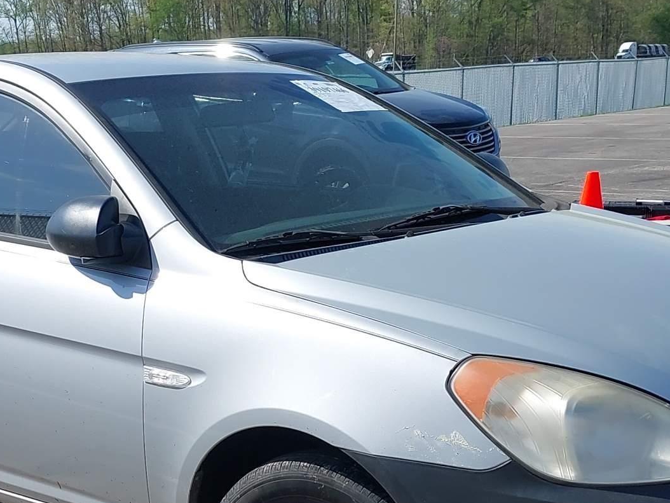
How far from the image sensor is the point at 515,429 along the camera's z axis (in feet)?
9.42

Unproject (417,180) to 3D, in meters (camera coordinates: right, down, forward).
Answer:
(0.27, -0.24, 4.29)

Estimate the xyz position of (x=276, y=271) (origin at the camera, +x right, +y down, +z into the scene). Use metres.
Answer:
(-0.15, 0.05, 3.34)

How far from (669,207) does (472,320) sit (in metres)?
3.90

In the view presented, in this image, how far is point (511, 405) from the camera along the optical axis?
290 cm

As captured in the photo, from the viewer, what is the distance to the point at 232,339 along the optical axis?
10.7 feet

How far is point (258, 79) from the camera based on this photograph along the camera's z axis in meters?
4.46

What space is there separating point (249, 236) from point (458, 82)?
2684 centimetres

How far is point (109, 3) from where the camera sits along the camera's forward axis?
68.6 meters

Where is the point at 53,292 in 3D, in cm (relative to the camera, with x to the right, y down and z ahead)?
(-82, 12, 366)

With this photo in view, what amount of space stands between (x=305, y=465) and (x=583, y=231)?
139 centimetres

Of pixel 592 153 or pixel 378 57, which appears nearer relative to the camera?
pixel 592 153

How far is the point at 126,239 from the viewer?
3.50 metres

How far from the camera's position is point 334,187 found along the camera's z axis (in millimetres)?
4032

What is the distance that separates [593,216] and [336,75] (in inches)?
340

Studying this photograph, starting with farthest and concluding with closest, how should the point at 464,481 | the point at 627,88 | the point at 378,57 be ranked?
the point at 378,57 → the point at 627,88 → the point at 464,481

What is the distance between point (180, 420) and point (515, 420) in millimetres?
939

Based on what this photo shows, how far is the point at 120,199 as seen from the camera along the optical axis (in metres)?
3.65

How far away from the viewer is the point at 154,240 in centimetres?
352

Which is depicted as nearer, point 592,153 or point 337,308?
point 337,308

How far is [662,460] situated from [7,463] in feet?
6.61

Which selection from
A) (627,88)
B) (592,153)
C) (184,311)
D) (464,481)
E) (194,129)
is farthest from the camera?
(627,88)
